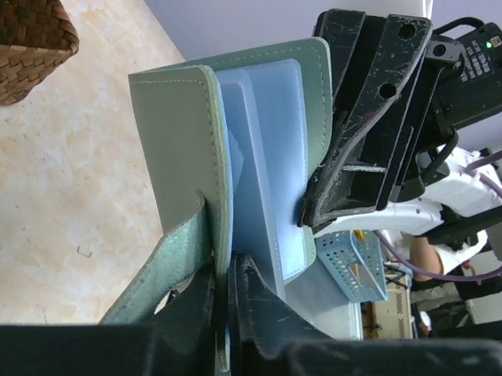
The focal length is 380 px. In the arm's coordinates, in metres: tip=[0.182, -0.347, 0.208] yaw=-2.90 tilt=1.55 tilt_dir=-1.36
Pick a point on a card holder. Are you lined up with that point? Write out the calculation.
Card holder: pixel (184, 151)
Going straight down, the gripper lands at: (228, 262)
Gap right in the picture ≈ -0.040 m
Gap up in the picture ≈ 0.020 m
Picture right, in the arm's axes = (cos(yaw), sin(yaw)) = (cos(-2.90), sin(-2.90)) = (-0.971, -0.239)
Picture up, in the arm's axes = (-sin(yaw), cos(yaw)) = (0.239, -0.971)
Move = gap right × picture right + gap up × picture up = -0.040 × (-0.971, -0.239) + 0.020 × (0.239, -0.971) = (0.044, -0.010) m
Target = tip + move = (0.182, -0.347) + (0.044, -0.010) = (0.226, -0.357) m
Distance to move = √(0.044² + (-0.010)²) = 0.045 m
Lined up (within 0.02 m)? 0.045 ≥ 0.02, so no
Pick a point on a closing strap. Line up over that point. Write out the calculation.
Closing strap: pixel (168, 264)
Going straight down, the gripper lands at: (228, 262)
Gap right in the picture ≈ -0.036 m
Gap up in the picture ≈ -0.019 m
Picture right, in the arm's axes = (cos(yaw), sin(yaw)) = (cos(-2.90), sin(-2.90)) = (-0.971, -0.239)
Picture up, in the arm's axes = (-sin(yaw), cos(yaw)) = (0.239, -0.971)
Move = gap right × picture right + gap up × picture up = -0.036 × (-0.971, -0.239) + (-0.019) × (0.239, -0.971) = (0.030, 0.027) m
Target = tip + move = (0.182, -0.347) + (0.030, 0.027) = (0.212, -0.320) m
Distance to move = √(0.030² + 0.027²) = 0.040 m
Lined up already (within 0.02 m)? 0.040 ≥ 0.02, so no
